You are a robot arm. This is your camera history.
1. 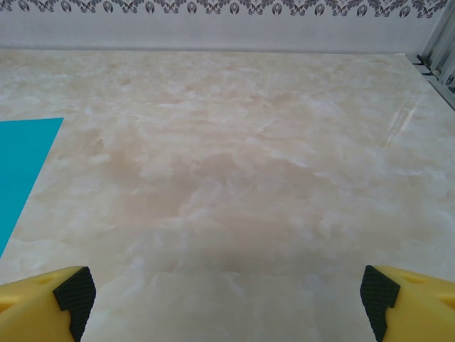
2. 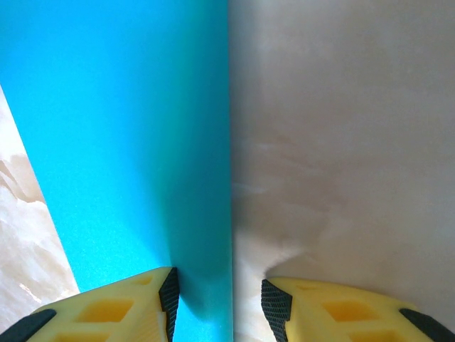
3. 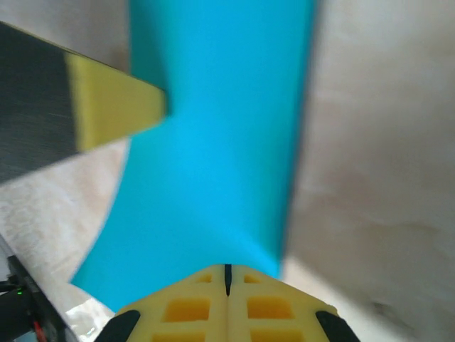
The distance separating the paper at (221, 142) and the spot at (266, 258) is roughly five centimetres.
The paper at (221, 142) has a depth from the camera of eleven centimetres.
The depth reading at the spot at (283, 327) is six centimetres.
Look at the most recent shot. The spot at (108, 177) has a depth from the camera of eighteen centimetres.
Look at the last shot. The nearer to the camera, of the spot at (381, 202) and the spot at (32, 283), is the spot at (381, 202).
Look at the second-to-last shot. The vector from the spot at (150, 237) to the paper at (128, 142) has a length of three centimetres.
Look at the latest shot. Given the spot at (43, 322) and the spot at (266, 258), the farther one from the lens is the spot at (43, 322).
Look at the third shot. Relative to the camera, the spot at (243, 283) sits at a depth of eight centimetres.
